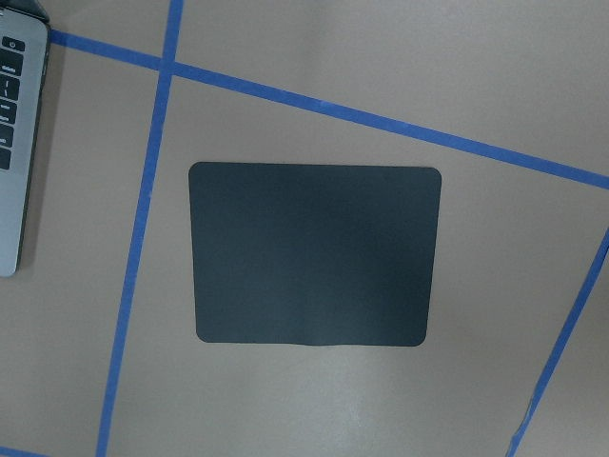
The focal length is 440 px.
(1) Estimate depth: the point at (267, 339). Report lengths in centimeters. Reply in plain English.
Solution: Relative to the camera, the point at (267, 339) sits at a depth of 40.3 centimeters.
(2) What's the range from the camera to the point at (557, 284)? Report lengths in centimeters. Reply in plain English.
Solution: The z-distance from the camera to the point at (557, 284) is 39.1 centimeters.
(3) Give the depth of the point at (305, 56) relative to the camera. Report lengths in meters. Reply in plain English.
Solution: The point at (305, 56) appears at a camera distance of 0.338 meters.
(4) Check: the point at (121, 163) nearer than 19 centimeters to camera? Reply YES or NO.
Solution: NO
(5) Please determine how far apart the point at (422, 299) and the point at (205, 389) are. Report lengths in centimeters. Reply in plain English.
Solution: The real-world distance between the point at (422, 299) and the point at (205, 389) is approximately 22.0 centimeters.
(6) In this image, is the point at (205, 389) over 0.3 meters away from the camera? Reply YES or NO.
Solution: YES
